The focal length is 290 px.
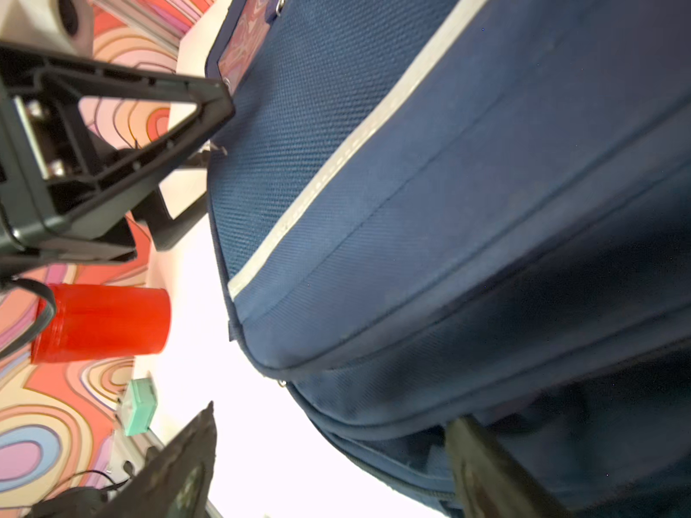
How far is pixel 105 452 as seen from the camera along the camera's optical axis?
0.561 metres

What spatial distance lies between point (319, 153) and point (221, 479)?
0.371 m

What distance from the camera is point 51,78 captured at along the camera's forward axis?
0.371ft

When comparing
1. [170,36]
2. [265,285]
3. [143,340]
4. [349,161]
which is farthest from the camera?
[170,36]

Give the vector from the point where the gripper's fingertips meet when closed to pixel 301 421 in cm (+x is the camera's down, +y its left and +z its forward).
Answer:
(8.8, 3.9, 17.0)

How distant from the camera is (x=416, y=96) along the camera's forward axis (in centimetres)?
8.5

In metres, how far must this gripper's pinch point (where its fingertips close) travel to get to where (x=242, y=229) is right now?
0.089

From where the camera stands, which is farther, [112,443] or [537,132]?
[112,443]

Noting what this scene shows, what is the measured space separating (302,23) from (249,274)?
11.1 centimetres

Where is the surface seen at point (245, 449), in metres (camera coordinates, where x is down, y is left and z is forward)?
(0.190, 0.108, 0.308)

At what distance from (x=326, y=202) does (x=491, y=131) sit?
0.182ft

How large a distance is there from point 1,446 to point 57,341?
0.900ft

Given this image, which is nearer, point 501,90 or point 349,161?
point 501,90

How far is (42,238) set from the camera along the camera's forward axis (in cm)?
10.8

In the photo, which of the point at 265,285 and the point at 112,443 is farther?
the point at 112,443

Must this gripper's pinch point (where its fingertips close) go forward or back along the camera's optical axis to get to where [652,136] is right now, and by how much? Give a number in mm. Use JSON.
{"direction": "back", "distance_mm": 39}

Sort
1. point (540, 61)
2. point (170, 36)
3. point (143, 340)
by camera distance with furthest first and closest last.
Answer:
point (170, 36) → point (143, 340) → point (540, 61)

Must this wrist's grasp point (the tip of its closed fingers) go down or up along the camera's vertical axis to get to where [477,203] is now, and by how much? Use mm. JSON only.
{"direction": "up", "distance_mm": 64}

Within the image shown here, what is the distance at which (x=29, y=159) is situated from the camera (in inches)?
4.13

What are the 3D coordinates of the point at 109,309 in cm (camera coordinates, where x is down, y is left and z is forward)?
(7.0, 34.9, 41.8)

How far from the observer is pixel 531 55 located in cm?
6.8

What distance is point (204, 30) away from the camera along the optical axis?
0.582 metres

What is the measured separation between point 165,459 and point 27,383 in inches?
26.50

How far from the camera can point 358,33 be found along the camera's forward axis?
108mm

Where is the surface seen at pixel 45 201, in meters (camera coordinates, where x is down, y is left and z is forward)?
(-0.020, 0.113, 0.105)

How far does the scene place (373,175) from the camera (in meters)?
0.094

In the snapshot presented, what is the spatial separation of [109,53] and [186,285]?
493 mm
